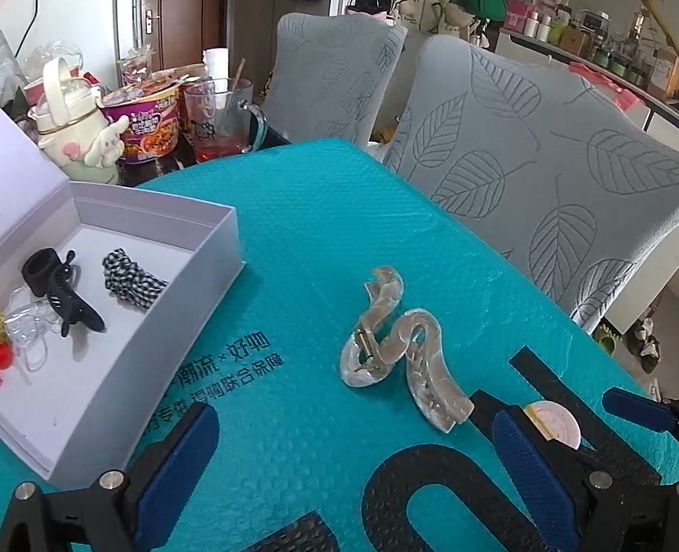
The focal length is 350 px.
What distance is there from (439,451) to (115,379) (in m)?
0.190

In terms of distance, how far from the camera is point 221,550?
0.133 metres

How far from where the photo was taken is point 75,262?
0.269 meters

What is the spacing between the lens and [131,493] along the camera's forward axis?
59 mm

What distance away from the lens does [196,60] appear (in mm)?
3041

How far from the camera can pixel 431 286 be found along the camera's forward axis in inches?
11.25

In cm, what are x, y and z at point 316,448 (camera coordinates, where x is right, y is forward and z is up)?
(-1.4, 18.4, -9.9)

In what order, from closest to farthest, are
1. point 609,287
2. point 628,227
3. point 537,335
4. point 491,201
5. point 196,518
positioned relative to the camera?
1. point 196,518
2. point 537,335
3. point 628,227
4. point 609,287
5. point 491,201

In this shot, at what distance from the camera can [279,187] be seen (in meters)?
0.365

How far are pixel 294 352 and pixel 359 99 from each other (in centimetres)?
59.8

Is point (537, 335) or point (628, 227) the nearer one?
point (537, 335)

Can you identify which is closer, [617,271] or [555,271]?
[617,271]

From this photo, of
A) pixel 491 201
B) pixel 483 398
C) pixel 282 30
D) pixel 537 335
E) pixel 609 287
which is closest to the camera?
pixel 483 398

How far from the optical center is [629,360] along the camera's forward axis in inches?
45.30

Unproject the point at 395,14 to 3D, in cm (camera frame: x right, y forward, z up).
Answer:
(28.8, 153.0, 146.8)

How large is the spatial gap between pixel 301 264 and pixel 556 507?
0.258 m

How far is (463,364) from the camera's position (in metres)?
0.234

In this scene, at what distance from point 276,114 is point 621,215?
80.3cm

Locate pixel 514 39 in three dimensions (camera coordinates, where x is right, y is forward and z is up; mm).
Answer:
(762, 1164, 1090)

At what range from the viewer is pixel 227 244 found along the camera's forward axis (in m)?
0.251

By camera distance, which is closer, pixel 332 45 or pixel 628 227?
pixel 628 227

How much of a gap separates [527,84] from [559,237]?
0.754ft

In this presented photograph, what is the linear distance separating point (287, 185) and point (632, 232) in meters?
0.407
